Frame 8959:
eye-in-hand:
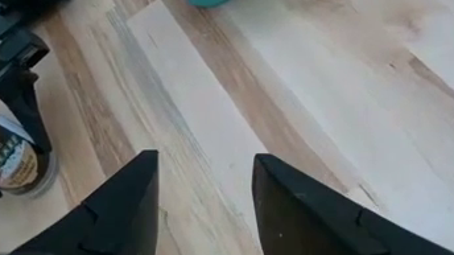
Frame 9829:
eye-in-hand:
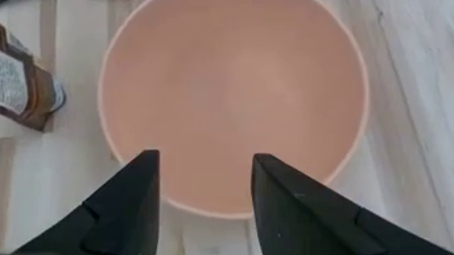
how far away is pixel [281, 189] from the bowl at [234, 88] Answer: Straight line: 22.3 cm.
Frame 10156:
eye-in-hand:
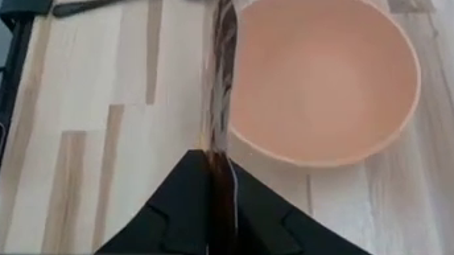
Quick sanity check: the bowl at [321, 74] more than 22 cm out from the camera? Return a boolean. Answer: True
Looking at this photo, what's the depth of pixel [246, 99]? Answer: Maybe 36.9 cm.
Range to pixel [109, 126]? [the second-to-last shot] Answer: It's 23.2 cm away.
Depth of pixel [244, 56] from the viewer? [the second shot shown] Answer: It's about 30.2 cm away.
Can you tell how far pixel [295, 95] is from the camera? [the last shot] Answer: About 38.0 cm from the camera.
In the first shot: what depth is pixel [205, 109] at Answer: The depth is 37.5 cm.
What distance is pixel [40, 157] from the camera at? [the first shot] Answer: It's about 37.4 cm away.
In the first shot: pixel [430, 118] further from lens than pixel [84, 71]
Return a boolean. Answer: False
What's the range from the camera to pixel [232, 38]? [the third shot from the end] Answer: 39.3 cm or so.
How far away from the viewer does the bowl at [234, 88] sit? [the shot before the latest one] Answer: 30.5 cm or so.
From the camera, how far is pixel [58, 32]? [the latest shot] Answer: The camera is 43.2 cm from pixel [58, 32].
